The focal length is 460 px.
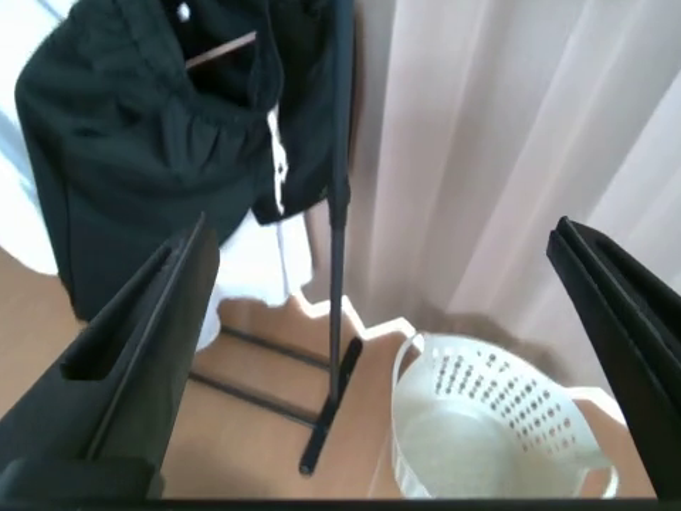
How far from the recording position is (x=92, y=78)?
0.465m

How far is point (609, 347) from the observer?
12.2cm

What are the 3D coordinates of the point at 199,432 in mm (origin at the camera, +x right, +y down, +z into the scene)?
(-357, 447, 1156)

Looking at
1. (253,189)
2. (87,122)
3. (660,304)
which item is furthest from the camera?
(253,189)

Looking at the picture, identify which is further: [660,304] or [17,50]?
[17,50]

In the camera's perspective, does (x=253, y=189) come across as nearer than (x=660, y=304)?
No

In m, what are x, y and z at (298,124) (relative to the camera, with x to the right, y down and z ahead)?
(-0.063, -0.198, 0.688)

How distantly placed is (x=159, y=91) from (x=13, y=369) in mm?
1079

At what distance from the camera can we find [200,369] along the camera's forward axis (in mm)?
1259

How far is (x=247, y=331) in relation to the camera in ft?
4.362

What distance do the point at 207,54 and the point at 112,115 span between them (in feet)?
0.533

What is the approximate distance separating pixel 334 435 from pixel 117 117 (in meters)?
0.943

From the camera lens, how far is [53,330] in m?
1.272

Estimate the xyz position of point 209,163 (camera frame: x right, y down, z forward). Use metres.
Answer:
(-0.158, -0.110, 0.552)

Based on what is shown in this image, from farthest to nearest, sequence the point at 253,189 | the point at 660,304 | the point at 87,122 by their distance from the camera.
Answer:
the point at 253,189, the point at 87,122, the point at 660,304

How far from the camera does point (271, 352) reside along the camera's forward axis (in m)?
1.298

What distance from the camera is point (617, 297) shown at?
0.118 m

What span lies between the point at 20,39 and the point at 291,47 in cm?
31.4

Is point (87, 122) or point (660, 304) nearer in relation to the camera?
point (660, 304)

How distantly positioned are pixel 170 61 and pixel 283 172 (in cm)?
25.0

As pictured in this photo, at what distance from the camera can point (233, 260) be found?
1.023 meters

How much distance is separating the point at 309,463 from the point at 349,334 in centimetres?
37.3

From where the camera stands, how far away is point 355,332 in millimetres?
1338
